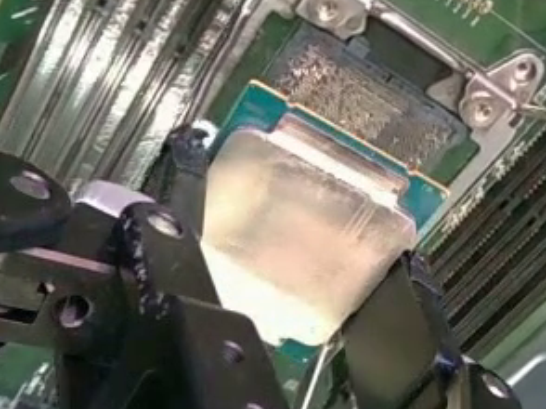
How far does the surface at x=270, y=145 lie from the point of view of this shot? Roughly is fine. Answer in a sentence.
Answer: The surface at x=270, y=145 has a depth from the camera of 0.14 m.
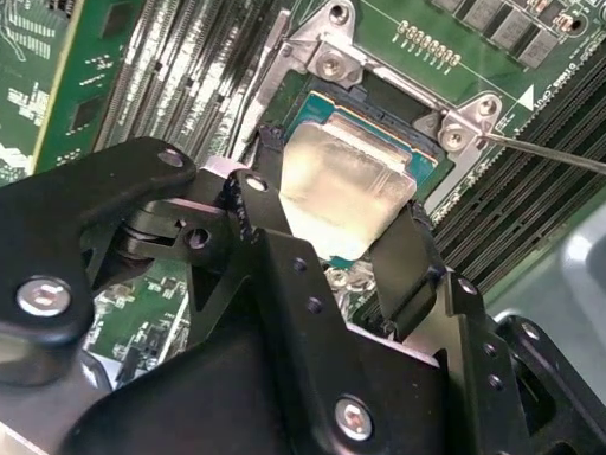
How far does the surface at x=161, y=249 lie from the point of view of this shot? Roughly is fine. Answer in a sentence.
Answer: The surface at x=161, y=249 has a depth from the camera of 0.10 m.
